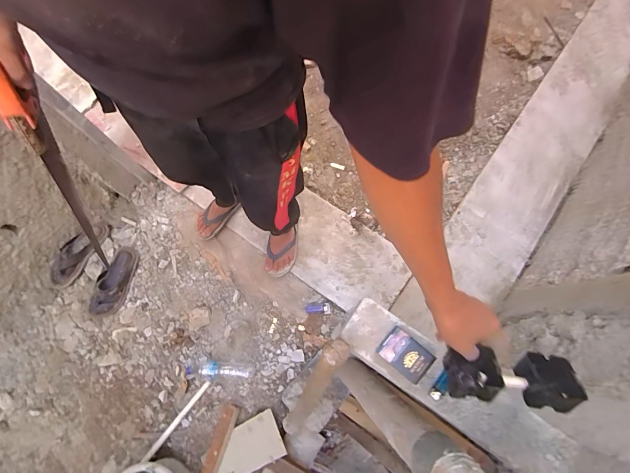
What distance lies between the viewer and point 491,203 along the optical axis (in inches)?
51.34

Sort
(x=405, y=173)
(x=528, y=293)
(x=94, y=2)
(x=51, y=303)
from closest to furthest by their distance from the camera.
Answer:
(x=94, y=2) < (x=405, y=173) < (x=528, y=293) < (x=51, y=303)

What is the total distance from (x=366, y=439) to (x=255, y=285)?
618 millimetres

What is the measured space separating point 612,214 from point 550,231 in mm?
252

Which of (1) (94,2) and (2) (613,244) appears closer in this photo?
(1) (94,2)

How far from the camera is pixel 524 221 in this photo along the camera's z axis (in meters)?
1.248

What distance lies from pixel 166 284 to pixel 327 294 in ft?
1.979

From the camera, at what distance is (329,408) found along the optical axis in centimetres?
116.8

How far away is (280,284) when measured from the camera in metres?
1.276

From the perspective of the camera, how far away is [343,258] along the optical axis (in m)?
1.257

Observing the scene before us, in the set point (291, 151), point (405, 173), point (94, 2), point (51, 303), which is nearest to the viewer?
point (94, 2)

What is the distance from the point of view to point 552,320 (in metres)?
0.863

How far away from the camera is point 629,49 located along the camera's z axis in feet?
4.550

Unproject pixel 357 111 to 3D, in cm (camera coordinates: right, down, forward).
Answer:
(3.3, -9.7, 26.9)

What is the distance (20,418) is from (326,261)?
1170 mm

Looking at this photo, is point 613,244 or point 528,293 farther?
point 528,293

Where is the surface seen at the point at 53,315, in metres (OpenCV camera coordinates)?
(-0.947, 0.285, 1.250)

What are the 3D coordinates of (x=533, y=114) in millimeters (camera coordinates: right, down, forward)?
(859, -478, 1360)

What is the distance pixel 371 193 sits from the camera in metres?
0.416

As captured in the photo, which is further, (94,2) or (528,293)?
(528,293)

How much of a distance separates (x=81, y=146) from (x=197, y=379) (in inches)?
32.99

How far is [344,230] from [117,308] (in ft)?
2.873

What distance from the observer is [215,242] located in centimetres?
131.5
